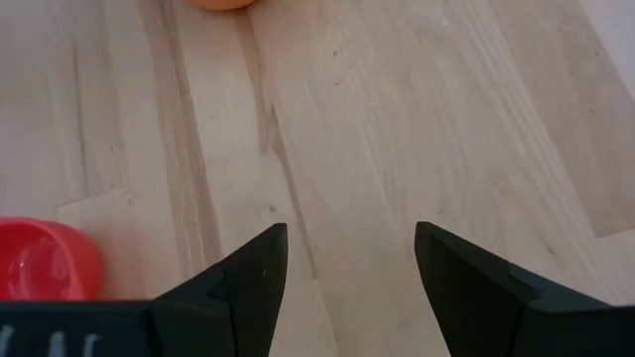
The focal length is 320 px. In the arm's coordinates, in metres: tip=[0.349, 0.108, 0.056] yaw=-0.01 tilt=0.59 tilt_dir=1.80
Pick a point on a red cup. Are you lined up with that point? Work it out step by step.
Red cup: pixel (50, 256)
Spot straight below the gripper: (356, 239)
Gap right in the picture ~ -0.164 m
Gap up in the picture ~ -0.010 m
Picture right, in the arm's axes = (cos(yaw), sin(yaw)) = (cos(-0.01), sin(-0.01)) = (1.000, -0.010)
Picture up, in the arm's axes = (-sin(yaw), cos(yaw)) = (0.010, 1.000)
Move = gap right * picture right + gap up * picture up = -0.164 * (1.000, -0.010) + (-0.010) * (0.010, 1.000) = (-0.164, -0.008) m
Target = tip + move = (0.349, 0.108) + (-0.164, -0.008) = (0.185, 0.100) m
Length of the move = sqrt((-0.164)**2 + (-0.008)**2) = 0.164 m
Lined up (within 0.02 m)? 0.164 >= 0.02, so no
